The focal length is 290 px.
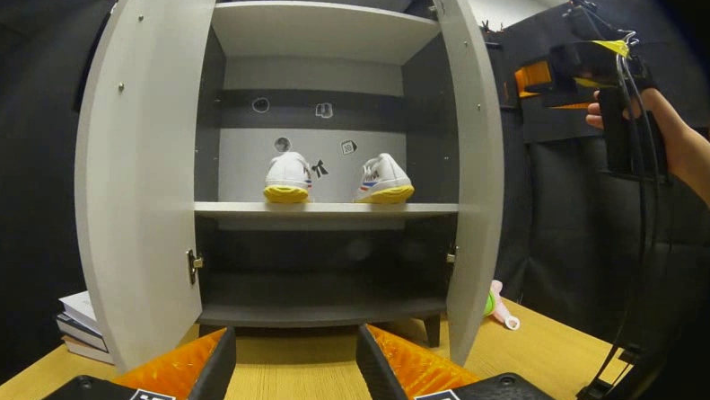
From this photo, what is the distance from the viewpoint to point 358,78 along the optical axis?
2.368ft

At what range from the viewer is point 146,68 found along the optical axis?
0.724 ft

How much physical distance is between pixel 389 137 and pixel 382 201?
1.217 feet

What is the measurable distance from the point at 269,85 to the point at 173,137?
0.42m

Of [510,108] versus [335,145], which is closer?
[335,145]

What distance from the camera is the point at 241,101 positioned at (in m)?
0.65

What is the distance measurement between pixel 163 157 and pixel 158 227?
0.10 m

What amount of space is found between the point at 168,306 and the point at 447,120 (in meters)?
0.60

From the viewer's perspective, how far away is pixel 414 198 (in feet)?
2.32

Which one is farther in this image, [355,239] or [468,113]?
[355,239]

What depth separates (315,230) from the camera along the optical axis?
690 mm

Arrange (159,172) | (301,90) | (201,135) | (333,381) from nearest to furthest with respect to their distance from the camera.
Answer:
1. (159,172)
2. (333,381)
3. (201,135)
4. (301,90)

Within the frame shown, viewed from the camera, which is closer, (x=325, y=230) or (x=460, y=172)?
(x=460, y=172)

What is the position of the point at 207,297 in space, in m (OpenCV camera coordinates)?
(-0.267, 0.209, 0.453)

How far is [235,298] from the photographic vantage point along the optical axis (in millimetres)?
469

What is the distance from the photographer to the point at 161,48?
242 millimetres

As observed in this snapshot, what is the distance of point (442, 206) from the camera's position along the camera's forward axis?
19.72 inches

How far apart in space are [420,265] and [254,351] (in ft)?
1.38

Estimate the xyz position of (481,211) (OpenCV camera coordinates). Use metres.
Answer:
(0.202, 0.019, 0.424)

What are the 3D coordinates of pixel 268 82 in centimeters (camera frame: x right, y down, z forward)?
(-21.1, -35.0, 66.3)

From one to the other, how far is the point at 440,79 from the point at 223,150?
551 millimetres

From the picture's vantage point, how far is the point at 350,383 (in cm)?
39.4

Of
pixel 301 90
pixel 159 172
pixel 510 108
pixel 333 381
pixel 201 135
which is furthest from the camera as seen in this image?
pixel 510 108
